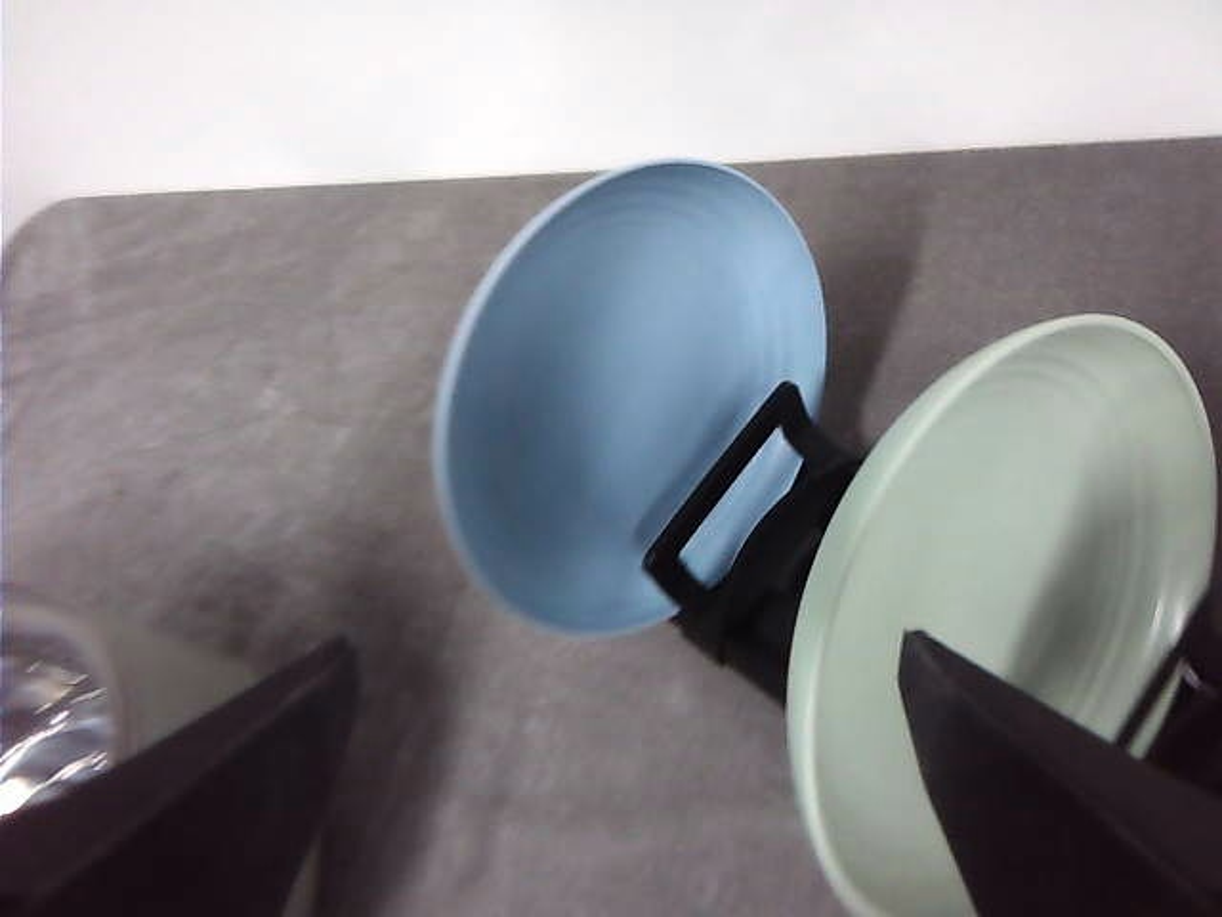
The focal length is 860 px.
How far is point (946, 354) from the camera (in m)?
0.45
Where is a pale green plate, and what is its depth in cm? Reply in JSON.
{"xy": [1024, 520], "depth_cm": 29.6}
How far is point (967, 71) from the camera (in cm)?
47.0
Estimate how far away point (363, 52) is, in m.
0.58
